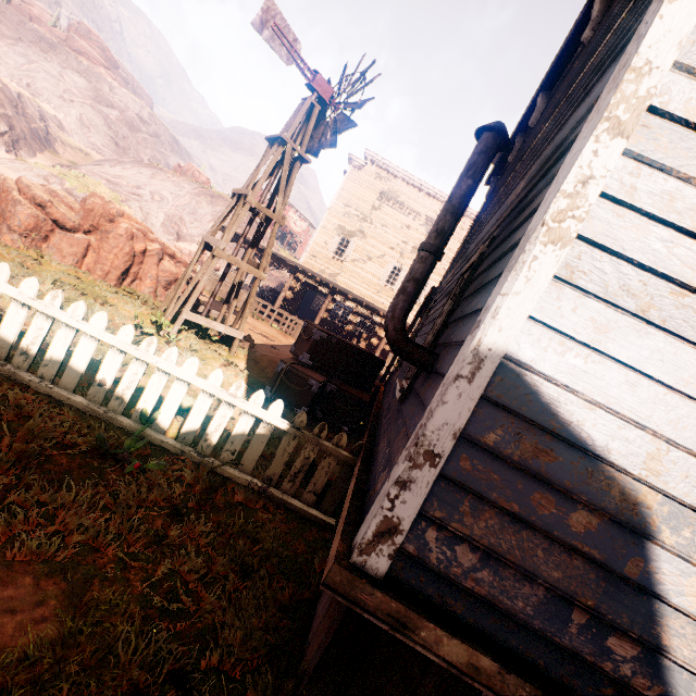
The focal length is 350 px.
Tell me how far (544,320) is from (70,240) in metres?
11.1

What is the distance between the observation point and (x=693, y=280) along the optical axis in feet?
5.07

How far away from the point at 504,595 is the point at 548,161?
8.97 feet

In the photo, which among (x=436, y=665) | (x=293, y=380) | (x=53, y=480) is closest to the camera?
(x=436, y=665)

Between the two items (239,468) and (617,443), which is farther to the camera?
(239,468)

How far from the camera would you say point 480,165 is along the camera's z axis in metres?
2.57

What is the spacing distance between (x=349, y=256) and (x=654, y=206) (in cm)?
2276

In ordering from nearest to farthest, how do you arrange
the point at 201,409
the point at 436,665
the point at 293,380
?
the point at 436,665 → the point at 201,409 → the point at 293,380

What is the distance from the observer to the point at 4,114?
112 ft

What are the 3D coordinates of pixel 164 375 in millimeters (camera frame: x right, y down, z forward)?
(-1920, 291, 3646)

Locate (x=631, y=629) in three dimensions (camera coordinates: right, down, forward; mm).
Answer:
(1280, 1270, 1572)

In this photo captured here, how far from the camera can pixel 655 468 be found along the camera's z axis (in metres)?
1.57

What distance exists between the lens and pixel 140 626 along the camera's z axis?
2.08m

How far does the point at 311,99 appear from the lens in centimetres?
858

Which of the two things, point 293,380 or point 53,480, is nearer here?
point 53,480

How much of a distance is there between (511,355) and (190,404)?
450 cm

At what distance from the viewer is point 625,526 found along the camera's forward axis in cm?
158

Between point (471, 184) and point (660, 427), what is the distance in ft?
6.36

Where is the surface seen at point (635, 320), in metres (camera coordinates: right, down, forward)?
(1.31, -0.13, 1.59)

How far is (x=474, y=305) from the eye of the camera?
7.36ft

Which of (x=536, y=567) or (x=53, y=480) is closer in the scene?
(x=536, y=567)

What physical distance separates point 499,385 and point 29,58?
8059 centimetres

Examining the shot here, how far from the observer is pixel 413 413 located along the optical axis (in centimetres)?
235
